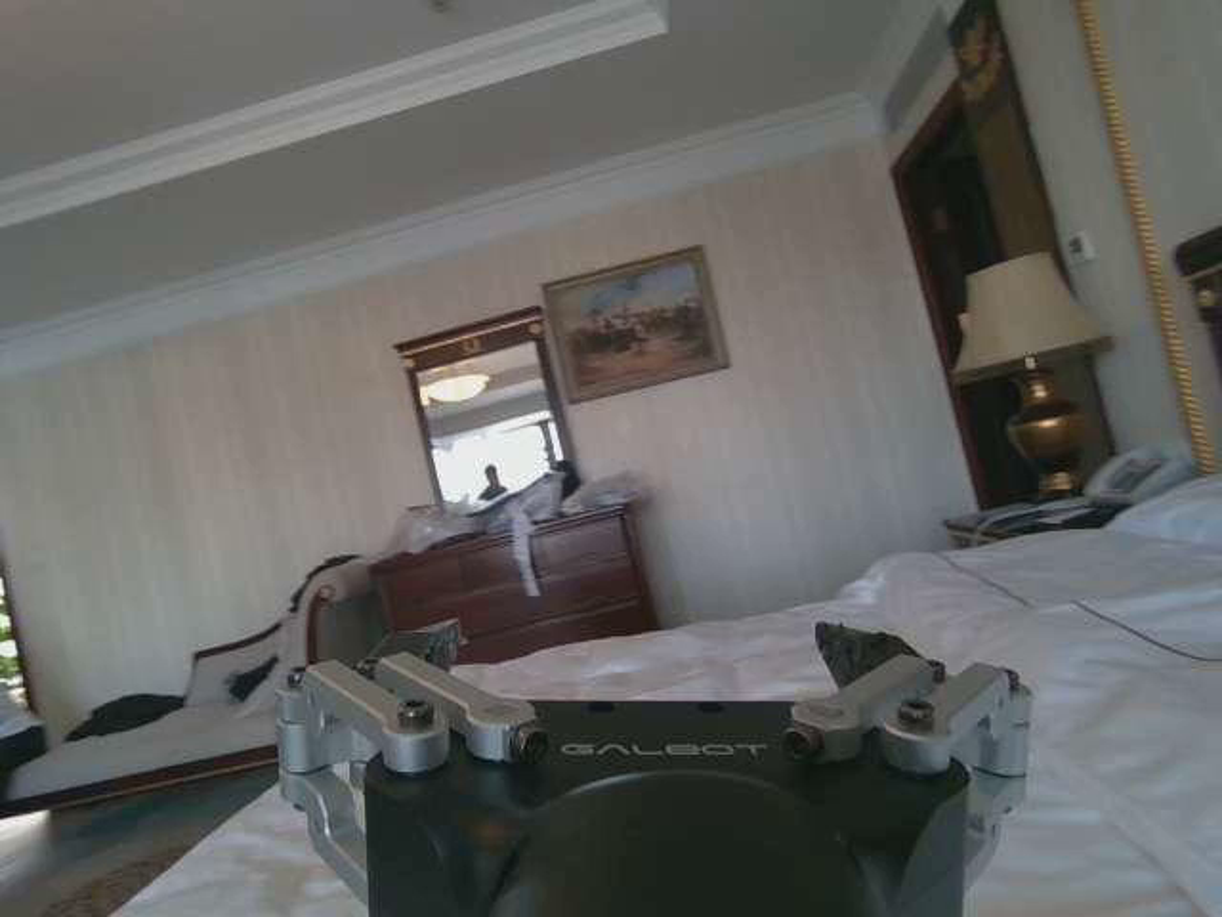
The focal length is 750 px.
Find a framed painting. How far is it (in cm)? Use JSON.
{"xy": [636, 321], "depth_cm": 367.1}
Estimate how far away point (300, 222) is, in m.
3.493
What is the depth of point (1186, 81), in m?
1.726
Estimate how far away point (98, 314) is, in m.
3.904
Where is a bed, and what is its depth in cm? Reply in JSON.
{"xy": [1089, 612], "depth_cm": 88.9}
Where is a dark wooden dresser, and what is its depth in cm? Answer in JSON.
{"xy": [516, 577], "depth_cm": 321.6}
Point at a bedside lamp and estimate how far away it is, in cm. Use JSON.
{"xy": [1035, 363], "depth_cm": 220.2}
